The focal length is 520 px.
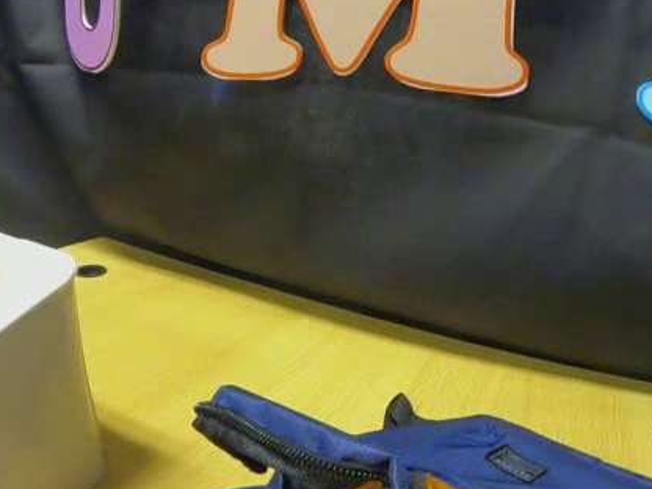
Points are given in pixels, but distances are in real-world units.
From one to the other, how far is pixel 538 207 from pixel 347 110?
0.896 feet

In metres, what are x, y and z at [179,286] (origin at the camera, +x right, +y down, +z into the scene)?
(-0.235, 0.072, 0.767)

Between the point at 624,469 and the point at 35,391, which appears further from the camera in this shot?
the point at 624,469

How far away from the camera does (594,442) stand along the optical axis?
1.470 ft

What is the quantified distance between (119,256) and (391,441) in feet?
2.088

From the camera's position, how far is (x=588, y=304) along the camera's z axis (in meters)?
0.571

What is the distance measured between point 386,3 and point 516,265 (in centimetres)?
40.3

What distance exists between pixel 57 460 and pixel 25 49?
2.711 ft

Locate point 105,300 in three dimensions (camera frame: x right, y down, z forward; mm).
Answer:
(-327, 87, 681)

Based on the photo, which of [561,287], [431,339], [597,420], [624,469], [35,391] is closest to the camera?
[35,391]

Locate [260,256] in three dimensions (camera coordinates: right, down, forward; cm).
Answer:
(-10.0, 2.0, 75.8)

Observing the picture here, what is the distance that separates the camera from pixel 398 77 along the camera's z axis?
56.4 centimetres

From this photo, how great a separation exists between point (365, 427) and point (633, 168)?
1.452 feet

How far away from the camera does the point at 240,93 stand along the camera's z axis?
2.133 feet

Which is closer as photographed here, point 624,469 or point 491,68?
point 624,469

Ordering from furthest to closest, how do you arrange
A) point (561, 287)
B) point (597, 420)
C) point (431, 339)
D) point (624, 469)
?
point (431, 339) → point (561, 287) → point (597, 420) → point (624, 469)

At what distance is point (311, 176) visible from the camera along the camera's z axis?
667mm

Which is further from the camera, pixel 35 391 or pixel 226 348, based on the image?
pixel 226 348

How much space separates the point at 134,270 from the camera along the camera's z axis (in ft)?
2.644

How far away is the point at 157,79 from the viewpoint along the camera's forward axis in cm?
68.7

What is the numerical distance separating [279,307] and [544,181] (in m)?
0.421

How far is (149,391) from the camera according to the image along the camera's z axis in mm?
489

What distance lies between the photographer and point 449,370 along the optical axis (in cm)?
59.7
